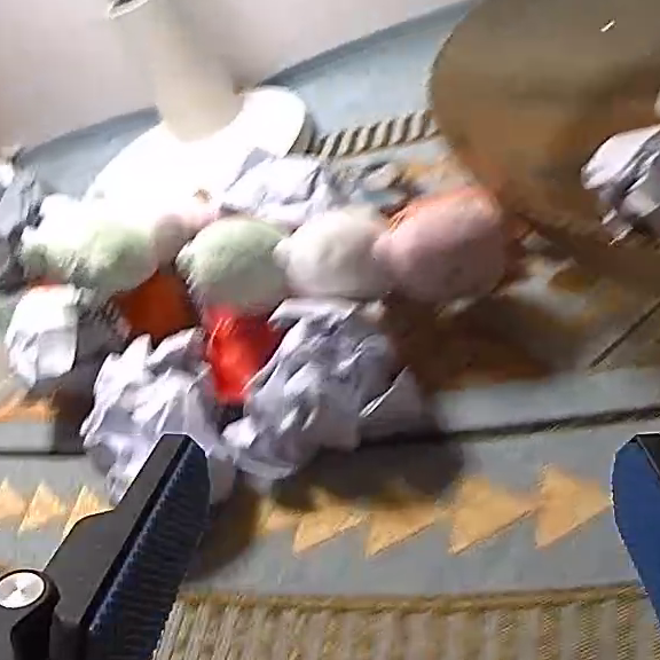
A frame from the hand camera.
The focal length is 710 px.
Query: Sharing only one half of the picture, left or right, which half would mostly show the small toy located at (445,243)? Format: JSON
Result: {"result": "right"}
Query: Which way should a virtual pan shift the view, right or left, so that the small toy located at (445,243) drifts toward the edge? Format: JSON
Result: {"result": "left"}
